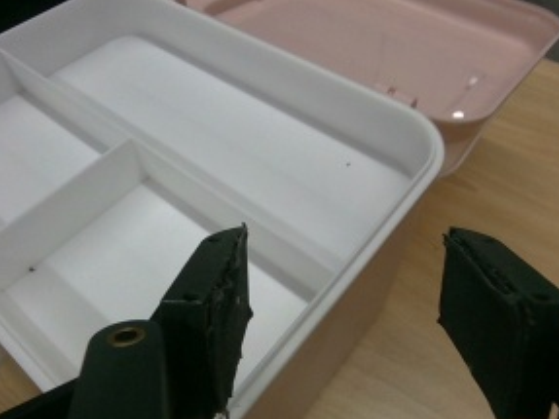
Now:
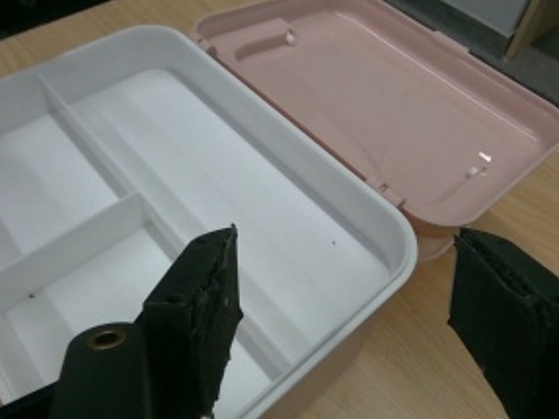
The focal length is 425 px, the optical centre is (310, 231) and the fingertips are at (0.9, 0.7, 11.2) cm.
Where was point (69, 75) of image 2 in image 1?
[31, 47]
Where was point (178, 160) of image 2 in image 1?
[165, 115]
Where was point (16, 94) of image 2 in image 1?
out of view
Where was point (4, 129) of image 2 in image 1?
out of view
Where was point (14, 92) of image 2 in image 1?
out of view
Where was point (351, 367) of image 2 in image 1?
[380, 313]
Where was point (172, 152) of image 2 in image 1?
[158, 109]
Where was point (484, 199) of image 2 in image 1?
[490, 101]
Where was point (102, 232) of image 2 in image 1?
[98, 190]
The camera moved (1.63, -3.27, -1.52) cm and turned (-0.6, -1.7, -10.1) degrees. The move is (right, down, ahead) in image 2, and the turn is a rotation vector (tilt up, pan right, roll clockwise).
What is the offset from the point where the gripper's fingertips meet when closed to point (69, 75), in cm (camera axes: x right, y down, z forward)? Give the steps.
In image 1: (31, 47)
Lens distortion: small
Without the rotation = (31, 47) rotated by (0.6, 1.7, 10.1) degrees = (83, 0)
Shift in y = 0 − 75 = -75 px
Pixels from centre = 0 − 231 = -231 px
Depth = (focal length × move down − pixels from centre × move ahead) ÷ shift = (425 × (-3.27) − (-231) × (-1.52)) ÷ (-75) = (-1389.75 − 351.12) ÷ (-75) = -1740.87 ÷ (-75) = 23.2 cm
Right of the camera ≈ -13.3 cm
Down from the camera ≈ -8.6 cm
From the fingertips = (right, down, depth) − fingertips = (-13.3, -8.6, 23.2) − (0.9, 0.7, 11.2) = (-14.2, -9.3, 12.0) cm
Between the fingers? no
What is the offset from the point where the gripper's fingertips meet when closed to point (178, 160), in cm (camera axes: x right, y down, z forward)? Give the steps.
In image 1: (165, 115)
Lens distortion: small
Without the rotation = (165, 115) rotated by (0.6, 1.7, 10.1) degrees = (201, 89)
Shift in y = 89 − 160 = -71 px
Pixels from centre = 89 − 231 = -142 px
Depth = (focal length × move down − pixels from centre × move ahead) ÷ shift = (425 × (-3.27) − (-142) × (-1.52)) ÷ (-71) = (-1389.75 − 215.84) ÷ (-71) = -1605.59 ÷ (-71) = 22.6 cm
Right of the camera = (x − centre x) × depth ÷ focal length = (178 − 310) × 22.6 ÷ 425 = -7.0 cm
Down from the camera = (y − centre y) × depth ÷ focal length = (160 − 231) × 22.6 ÷ 425 = -3.8 cm
From the fingertips = (right, down, depth) − fingertips = (-7.0, -3.8, 22.6) − (0.9, 0.7, 11.2) = (-7.9, -4.5, 11.4) cm
Between the fingers? no
